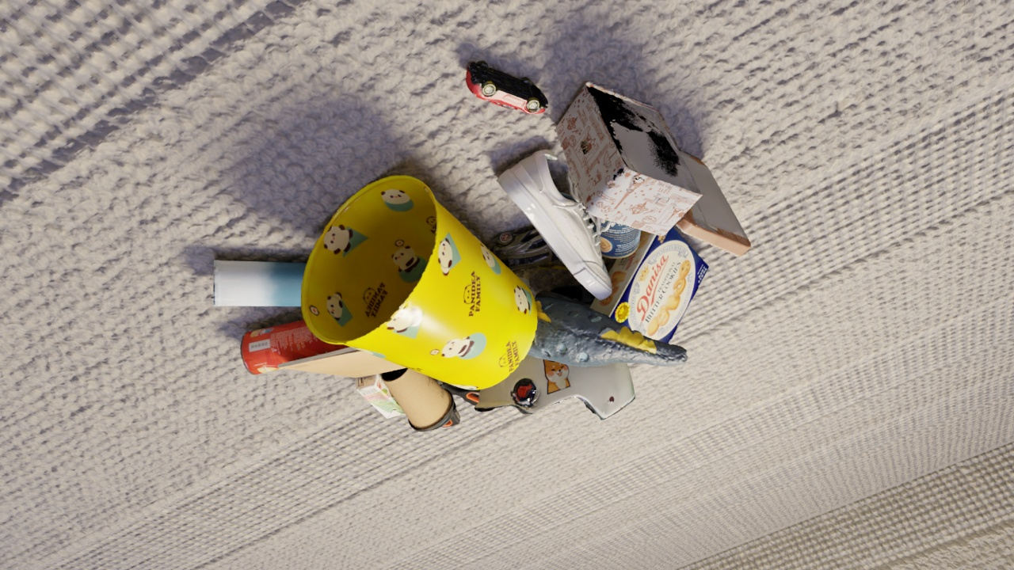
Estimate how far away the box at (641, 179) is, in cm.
93.4
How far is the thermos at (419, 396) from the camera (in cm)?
127.9
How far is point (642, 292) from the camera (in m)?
1.130
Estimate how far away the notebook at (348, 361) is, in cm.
112.3
